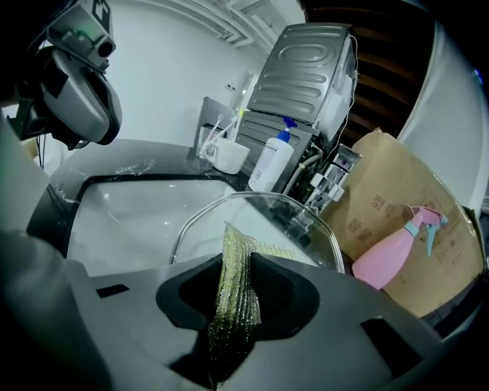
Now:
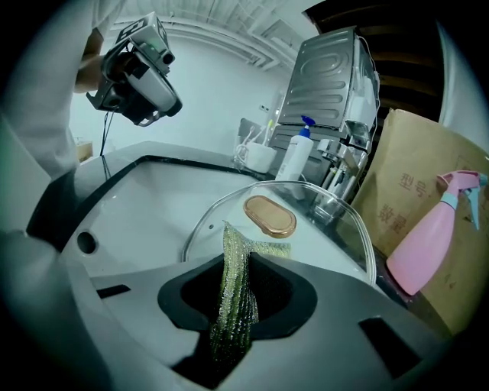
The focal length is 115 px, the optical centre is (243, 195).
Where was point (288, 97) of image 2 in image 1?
[260, 81]
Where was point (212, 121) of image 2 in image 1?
[170, 100]
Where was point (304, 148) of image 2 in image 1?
[283, 156]
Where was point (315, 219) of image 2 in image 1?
[290, 232]
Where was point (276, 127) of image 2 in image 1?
[245, 113]
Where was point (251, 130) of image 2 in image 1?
[219, 119]
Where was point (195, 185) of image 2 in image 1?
[158, 204]
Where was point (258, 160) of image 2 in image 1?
[229, 161]
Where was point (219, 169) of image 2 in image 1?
[185, 179]
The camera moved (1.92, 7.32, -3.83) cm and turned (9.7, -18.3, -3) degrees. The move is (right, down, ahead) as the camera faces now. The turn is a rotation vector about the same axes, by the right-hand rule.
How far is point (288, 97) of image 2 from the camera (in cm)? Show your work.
Same point in image 1: (260, 81)
Lens distortion: too large to triangulate
Depth by eye ≈ 65.2 cm
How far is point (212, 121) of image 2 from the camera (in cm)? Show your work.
Same point in image 1: (170, 100)
Lens distortion: too large to triangulate
Depth by eye ≈ 173.0 cm
